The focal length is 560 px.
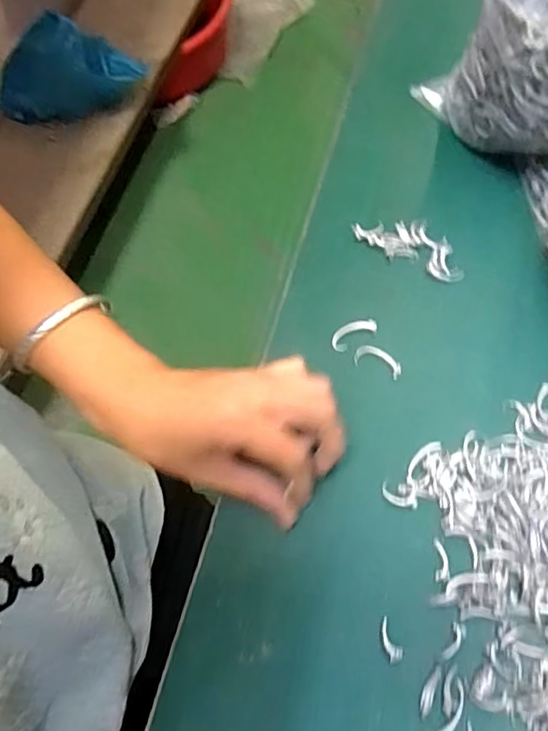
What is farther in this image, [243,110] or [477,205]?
[243,110]

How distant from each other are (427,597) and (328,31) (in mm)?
1567

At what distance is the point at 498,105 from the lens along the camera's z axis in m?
0.35

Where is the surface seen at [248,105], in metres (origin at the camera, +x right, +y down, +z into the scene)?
(-0.037, -0.637, 1.436)

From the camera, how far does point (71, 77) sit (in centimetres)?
109.0

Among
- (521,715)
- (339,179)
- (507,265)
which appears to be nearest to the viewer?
(521,715)

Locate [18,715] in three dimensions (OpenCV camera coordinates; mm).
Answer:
(-133, 191, 318)

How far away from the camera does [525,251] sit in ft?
1.21

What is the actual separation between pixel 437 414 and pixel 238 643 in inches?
6.68

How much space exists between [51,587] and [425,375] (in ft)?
0.77

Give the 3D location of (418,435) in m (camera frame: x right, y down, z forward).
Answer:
(0.091, 0.042, 0.324)

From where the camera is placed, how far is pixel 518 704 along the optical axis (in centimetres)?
25.8

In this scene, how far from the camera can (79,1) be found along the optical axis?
55.91 inches

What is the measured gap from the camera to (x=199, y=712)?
0.924 ft

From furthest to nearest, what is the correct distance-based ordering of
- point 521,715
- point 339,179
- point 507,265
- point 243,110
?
point 243,110 → point 339,179 → point 507,265 → point 521,715

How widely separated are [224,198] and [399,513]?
3.880 ft

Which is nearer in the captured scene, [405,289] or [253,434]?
[253,434]

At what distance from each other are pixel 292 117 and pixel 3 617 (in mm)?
1346

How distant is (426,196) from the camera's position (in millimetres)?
399

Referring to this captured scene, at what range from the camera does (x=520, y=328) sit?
34.7 cm

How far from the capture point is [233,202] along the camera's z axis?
4.498 ft

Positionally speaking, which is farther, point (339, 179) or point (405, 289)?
point (339, 179)
